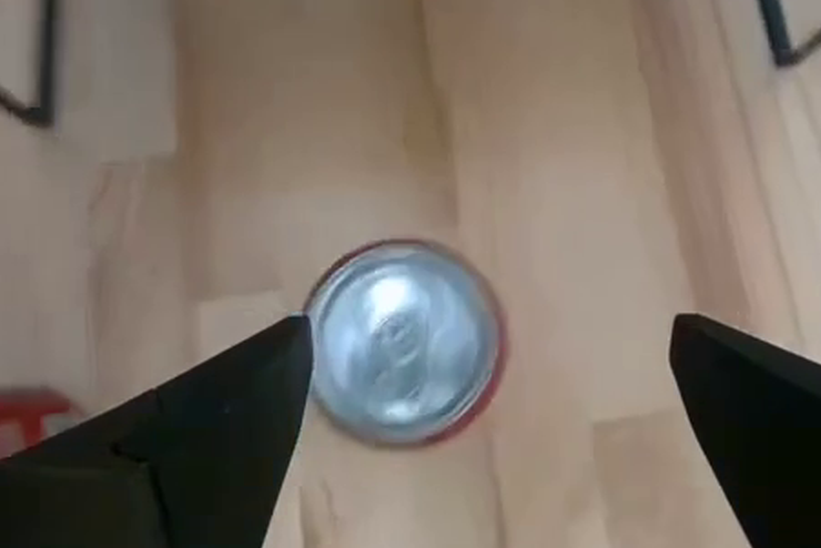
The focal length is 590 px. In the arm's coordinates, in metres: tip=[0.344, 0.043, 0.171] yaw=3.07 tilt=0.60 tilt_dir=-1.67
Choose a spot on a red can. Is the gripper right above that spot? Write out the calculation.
Red can: at (403, 341)
Spot straight below the gripper: (455, 361)
Offset right in the picture ≈ -0.026 m
Offset up in the picture ≈ 0.009 m
Picture right, in the arm's axes = (cos(yaw), sin(yaw)) = (cos(3.07), sin(3.07)) = (-0.997, 0.072)
Picture up, in the arm's axes = (-sin(yaw), cos(yaw)) = (-0.072, -0.997)
Move = offset right × picture right + offset up × picture up = -0.026 × (-0.997, 0.072) + 0.009 × (-0.072, -0.997) = (0.025, -0.011) m
New position = tip + move = (0.344, 0.043) + (0.025, -0.011) = (0.369, 0.032) m
Length of the move = √(0.025² + (-0.011)²) = 0.027 m
Lined up (within 0.02 m)? 0.027 ≥ 0.02, so no
